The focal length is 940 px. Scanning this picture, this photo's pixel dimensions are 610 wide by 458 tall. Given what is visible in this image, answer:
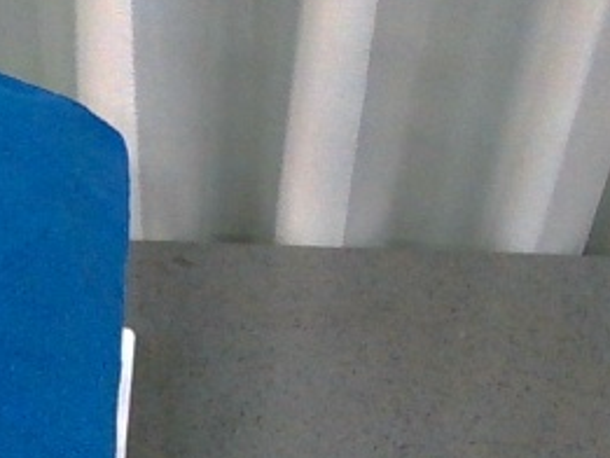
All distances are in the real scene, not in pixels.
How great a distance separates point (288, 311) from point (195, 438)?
136mm

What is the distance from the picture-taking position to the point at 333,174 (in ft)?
2.163

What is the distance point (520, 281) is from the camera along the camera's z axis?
67.9 centimetres

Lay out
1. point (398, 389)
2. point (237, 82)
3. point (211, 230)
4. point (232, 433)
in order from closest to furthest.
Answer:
point (232, 433) → point (398, 389) → point (237, 82) → point (211, 230)

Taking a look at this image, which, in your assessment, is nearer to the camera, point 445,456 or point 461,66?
point 445,456

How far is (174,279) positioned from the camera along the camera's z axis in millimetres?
637

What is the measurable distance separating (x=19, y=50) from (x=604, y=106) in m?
0.399

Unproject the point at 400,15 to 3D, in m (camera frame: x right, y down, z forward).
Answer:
(0.060, -0.136, 0.606)

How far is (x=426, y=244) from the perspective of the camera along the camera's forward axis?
0.729 meters

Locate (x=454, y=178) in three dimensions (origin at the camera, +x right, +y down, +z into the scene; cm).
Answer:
(10.8, -3.7, 70.3)

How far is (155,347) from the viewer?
1.876 feet

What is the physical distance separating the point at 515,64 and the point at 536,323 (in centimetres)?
17.6

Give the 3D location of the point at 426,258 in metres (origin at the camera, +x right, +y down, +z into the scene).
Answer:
(0.087, 0.021, 0.695)

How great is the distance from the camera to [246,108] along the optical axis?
65.7 cm

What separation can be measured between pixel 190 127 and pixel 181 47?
61mm

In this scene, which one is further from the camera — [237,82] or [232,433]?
[237,82]

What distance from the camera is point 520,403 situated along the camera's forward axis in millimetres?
562

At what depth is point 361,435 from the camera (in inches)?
20.53

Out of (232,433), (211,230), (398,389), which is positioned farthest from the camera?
(211,230)

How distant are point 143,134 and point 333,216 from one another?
5.94 inches

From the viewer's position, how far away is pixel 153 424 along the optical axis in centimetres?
51.1

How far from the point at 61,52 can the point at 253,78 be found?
0.432ft

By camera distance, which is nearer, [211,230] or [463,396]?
[463,396]
